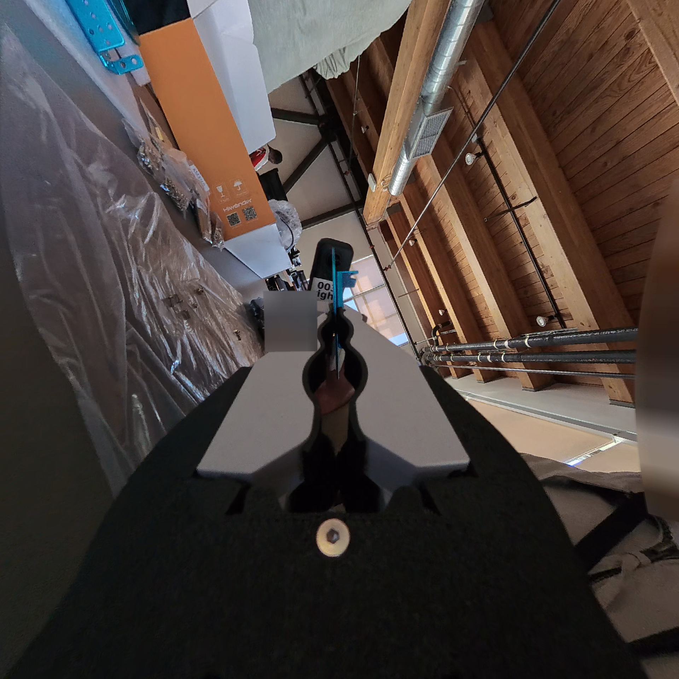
1. Tell me the distance from the viewpoint to the surface at (232, 36).
about 68.7cm
2. Quick one: depth of the surface at (77, 552)?
about 8.0cm
3. How far do you reckon the surface at (374, 61) is from the surface at (232, 36)?
about 569.9cm
